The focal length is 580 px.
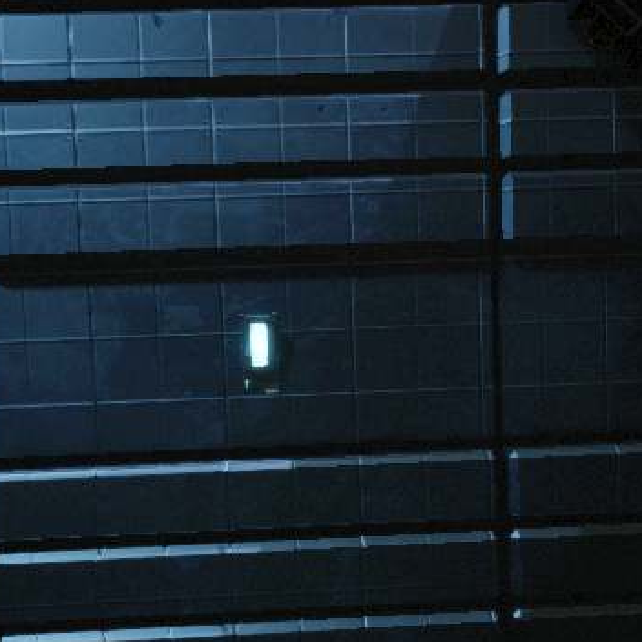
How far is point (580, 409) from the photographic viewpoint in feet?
22.9

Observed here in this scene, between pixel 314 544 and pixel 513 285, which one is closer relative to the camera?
pixel 314 544

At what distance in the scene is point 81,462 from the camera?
6.72 meters

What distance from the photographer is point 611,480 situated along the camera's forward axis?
6698mm

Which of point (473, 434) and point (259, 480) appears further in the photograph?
point (473, 434)

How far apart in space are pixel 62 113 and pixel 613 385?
276 inches

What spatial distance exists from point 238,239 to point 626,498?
5.37 metres

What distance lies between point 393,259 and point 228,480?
3.18 m

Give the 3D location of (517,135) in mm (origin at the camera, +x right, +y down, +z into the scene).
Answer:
(2196, -2017, 7000)

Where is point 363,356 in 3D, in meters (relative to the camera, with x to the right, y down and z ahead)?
(0.50, 0.46, 6.86)

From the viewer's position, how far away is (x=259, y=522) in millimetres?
6383

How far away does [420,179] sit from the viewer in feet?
22.6

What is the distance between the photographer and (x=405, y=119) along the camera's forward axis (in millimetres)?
6928

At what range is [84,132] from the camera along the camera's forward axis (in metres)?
6.67

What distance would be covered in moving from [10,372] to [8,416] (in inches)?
19.9

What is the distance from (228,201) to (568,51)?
4.16m

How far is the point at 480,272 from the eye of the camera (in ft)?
23.1

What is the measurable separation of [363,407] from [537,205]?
119 inches

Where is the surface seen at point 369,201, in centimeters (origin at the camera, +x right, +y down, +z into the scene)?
(53, -128, 681)

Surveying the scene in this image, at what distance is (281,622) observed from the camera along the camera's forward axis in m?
6.36

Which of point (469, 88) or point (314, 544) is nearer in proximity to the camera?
point (314, 544)
